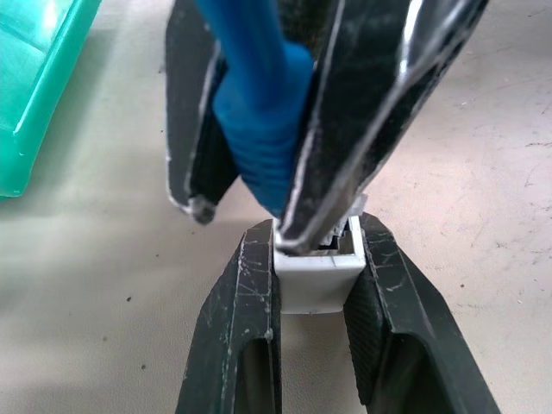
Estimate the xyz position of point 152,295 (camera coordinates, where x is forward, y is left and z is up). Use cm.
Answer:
(9.6, 3.5, -2.5)

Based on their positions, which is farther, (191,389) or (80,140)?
(80,140)

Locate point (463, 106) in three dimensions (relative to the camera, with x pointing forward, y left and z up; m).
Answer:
(0.117, -0.065, 0.035)

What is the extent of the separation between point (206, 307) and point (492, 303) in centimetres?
7.4

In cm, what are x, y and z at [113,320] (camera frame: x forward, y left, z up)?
(9.4, 4.5, -3.1)

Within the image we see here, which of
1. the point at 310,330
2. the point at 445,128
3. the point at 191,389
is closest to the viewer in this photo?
the point at 191,389

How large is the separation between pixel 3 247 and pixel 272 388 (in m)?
0.100

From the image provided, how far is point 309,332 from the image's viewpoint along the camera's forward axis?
0.081 m

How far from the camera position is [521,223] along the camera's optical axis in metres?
0.097

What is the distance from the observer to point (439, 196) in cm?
10.4

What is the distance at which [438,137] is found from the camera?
0.368 ft

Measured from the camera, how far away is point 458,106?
0.117 metres

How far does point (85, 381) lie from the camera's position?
0.285 ft

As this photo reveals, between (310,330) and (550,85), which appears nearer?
(310,330)

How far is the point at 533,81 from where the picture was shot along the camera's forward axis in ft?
0.388

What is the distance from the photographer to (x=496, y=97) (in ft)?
0.384

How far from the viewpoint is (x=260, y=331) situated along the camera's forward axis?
5.7 cm

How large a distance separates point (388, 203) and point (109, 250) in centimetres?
8.6

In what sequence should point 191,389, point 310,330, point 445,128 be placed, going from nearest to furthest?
point 191,389, point 310,330, point 445,128

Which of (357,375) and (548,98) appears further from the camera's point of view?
(548,98)

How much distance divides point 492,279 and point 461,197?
0.084 ft

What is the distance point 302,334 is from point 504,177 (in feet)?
0.261

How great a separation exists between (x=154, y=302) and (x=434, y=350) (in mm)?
72
